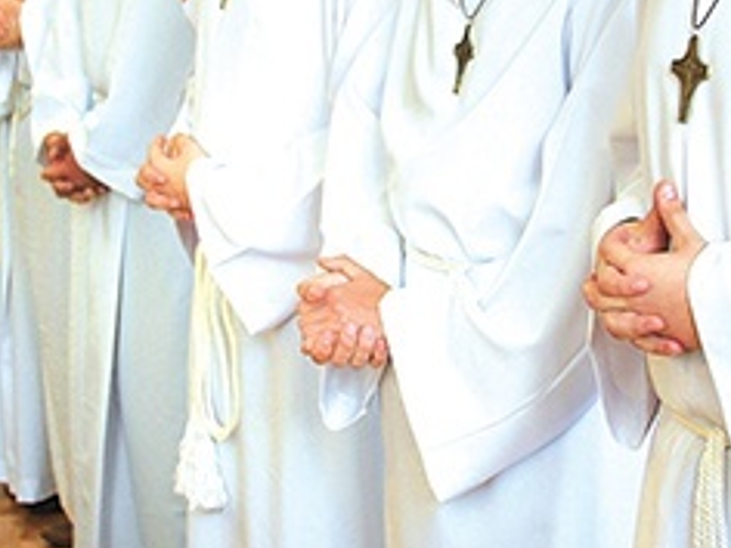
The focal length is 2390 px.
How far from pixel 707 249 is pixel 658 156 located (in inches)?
7.5

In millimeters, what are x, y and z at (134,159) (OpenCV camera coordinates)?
(-515, -257, 5361)

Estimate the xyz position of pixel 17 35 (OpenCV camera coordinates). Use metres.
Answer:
(-0.91, -0.62, 6.24)

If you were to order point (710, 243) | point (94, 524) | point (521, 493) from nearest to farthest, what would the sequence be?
point (710, 243), point (521, 493), point (94, 524)

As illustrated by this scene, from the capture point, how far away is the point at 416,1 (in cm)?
374

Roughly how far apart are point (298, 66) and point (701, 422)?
5.04ft

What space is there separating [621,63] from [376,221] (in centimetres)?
54

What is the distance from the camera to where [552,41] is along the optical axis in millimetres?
3449

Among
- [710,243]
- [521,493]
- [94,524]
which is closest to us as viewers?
[710,243]

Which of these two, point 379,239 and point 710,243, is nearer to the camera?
point 710,243

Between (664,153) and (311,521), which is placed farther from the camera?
(311,521)

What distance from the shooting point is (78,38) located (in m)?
5.65

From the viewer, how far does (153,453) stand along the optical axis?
5515 millimetres

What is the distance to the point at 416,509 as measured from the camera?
3.67 meters

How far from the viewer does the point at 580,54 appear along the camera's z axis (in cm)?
344

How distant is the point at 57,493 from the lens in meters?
6.66

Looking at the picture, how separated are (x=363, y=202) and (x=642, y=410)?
740 millimetres

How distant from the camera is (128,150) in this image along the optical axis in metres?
5.37

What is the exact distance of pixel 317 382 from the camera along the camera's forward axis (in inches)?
162

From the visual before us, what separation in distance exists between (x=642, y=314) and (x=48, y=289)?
3.44 metres

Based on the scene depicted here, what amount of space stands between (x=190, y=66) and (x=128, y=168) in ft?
0.94

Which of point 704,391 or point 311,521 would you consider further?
point 311,521

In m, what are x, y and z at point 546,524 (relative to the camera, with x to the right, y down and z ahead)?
(0.27, 0.37, 3.59)
